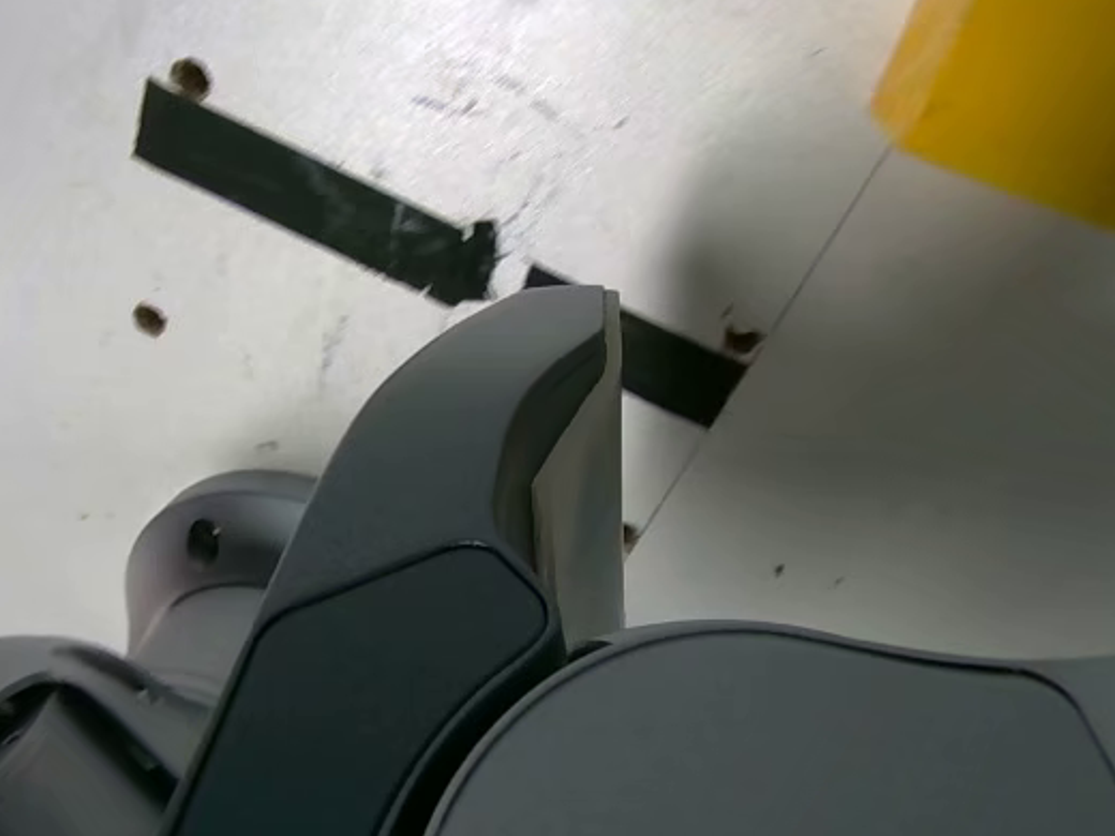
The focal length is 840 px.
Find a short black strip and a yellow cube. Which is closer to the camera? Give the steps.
Short black strip: at (194, 142), depth ≈ 19.3 cm
Yellow cube: at (1079, 26), depth ≈ 12.0 cm
Comparison: 12.0 < 19.3
Closer to the camera: yellow cube
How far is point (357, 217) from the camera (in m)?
0.20
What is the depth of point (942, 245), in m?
0.17
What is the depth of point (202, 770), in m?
0.06
